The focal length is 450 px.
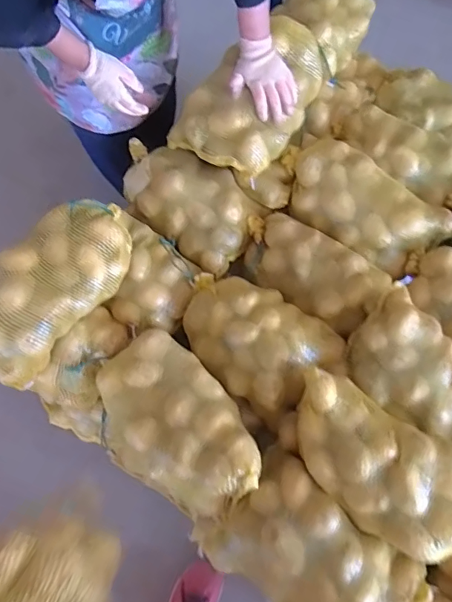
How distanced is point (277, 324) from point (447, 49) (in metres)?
2.132

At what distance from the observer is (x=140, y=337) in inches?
33.23

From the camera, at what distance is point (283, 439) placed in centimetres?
81.8

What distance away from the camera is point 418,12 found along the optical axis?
221.6cm

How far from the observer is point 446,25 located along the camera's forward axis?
2.161m

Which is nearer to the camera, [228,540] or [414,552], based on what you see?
[414,552]

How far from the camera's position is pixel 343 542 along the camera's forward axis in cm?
69.1

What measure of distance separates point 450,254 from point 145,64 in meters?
0.786

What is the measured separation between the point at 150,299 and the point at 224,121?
383 mm

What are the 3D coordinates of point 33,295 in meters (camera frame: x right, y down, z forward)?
(-0.331, -0.010, 0.783)

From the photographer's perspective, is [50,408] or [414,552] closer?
[414,552]

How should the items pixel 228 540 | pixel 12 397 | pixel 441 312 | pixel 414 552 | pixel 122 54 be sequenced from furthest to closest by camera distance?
1. pixel 12 397
2. pixel 122 54
3. pixel 441 312
4. pixel 228 540
5. pixel 414 552

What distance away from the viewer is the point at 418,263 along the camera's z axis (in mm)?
914

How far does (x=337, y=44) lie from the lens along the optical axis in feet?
3.290

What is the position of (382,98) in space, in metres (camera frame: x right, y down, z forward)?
(0.384, -0.497, 1.087)

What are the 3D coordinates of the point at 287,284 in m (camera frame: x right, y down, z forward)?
(0.127, -0.034, 0.926)

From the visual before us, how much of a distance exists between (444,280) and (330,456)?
1.331ft

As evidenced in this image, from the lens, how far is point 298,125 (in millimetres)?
961

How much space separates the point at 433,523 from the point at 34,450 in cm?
133.9

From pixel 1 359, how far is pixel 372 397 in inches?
25.05

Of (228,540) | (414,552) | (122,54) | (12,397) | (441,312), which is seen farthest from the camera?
(12,397)

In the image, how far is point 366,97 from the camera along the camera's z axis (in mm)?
1071

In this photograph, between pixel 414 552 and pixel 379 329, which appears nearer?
pixel 414 552
